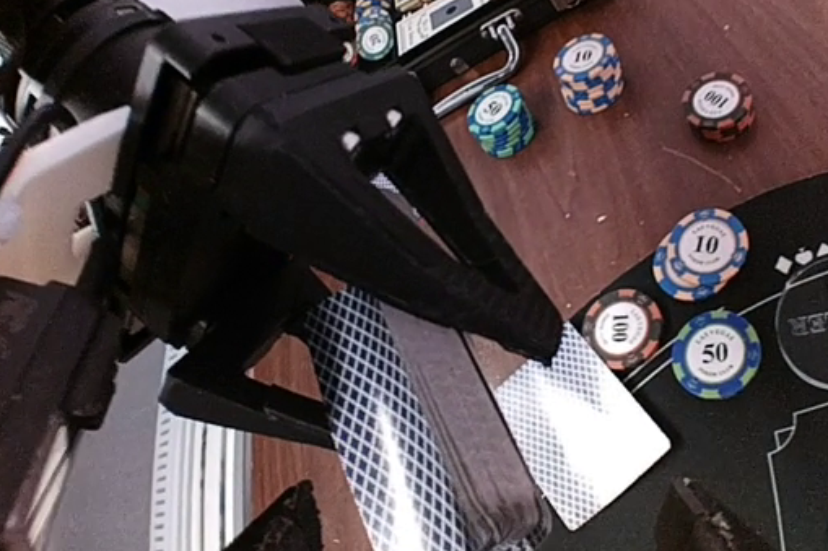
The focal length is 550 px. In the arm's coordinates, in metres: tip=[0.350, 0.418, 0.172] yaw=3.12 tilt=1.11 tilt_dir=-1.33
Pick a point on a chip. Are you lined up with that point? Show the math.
Chip: pixel (716, 351)
Spot straight below the gripper: (493, 517)
Gap right in the image ≈ 0.035 m
Gap up in the image ≈ 0.075 m
Image right, in the arm's axes = (cos(yaw), sin(yaw)) = (cos(3.12), sin(3.12)) = (-1.000, 0.022)
Image up, in the arm's axes = (-sin(yaw), cos(yaw)) = (-0.022, -1.000)
Move = gap right · image right + gap up · image up = 0.035 · (-1.000, 0.022) + 0.075 · (-0.022, -1.000) = (-0.037, -0.074) m
Target = tip + move = (0.350, 0.418) + (-0.037, -0.074) = (0.313, 0.344) m
Distance to move = √((-0.037)² + (-0.074)²) = 0.083 m
Lined up (within 0.02 m)? 0.083 ≥ 0.02, so no
